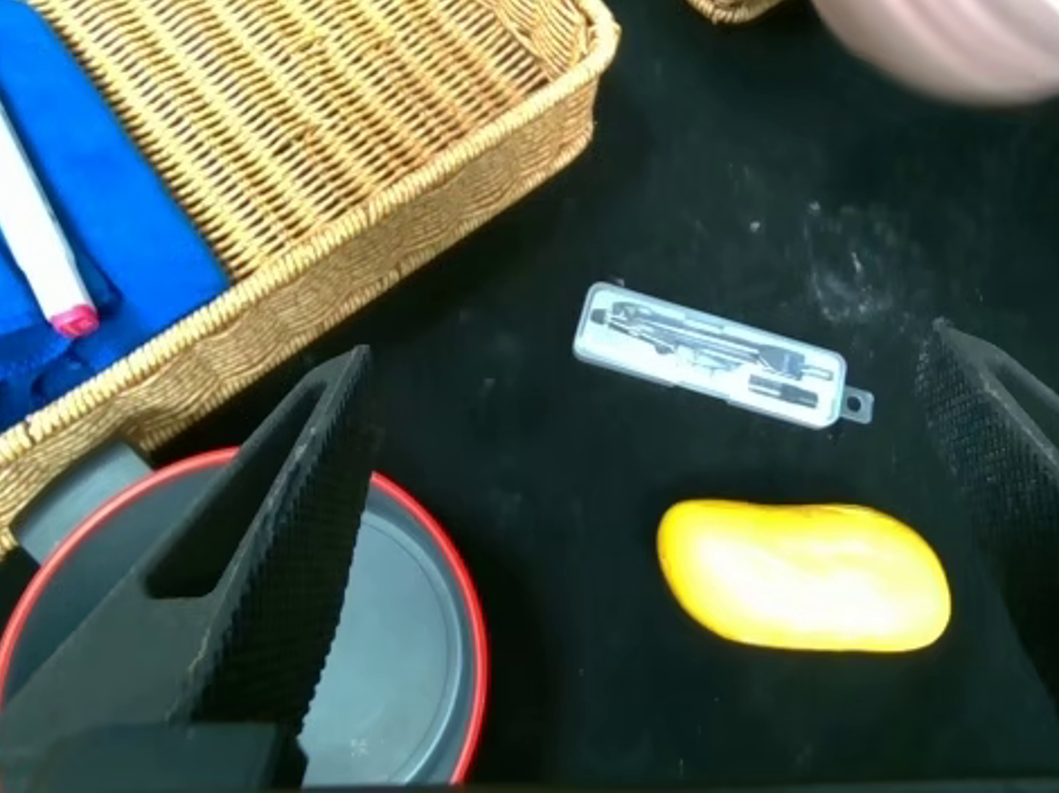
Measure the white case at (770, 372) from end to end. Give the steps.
Real size ≈ 14.5 cm
Endpoints: (582, 318), (872, 402)
Apparent size = √((872 - 582)² + (402 - 318)²) = 302 px
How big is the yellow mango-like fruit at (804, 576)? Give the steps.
Real size ≈ 11.1 cm
Endpoints: (664, 571), (945, 582)
Apparent size = √((945 - 664)² + (582 - 571)²) = 281 px
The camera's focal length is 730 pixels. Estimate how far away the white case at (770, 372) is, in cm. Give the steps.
Distance = focal length × real size / apparent size = 730 × 14.5 / 302 = 35.0 cm
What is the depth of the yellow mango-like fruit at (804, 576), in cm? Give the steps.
Distance = focal length × real size / apparent size = 730 × 11.1 / 281 = 28.8 cm
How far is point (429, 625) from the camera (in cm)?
29.3
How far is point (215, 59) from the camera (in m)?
0.341
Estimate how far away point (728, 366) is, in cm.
33.3
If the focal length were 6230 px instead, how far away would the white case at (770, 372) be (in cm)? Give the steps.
Distance = focal length × real size / apparent size = 6230 × 14.5 / 302 = 299.1 cm
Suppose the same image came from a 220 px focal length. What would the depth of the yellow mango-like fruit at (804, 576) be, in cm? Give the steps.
Distance = focal length × real size / apparent size = 220 × 11.1 / 281 = 8.7 cm
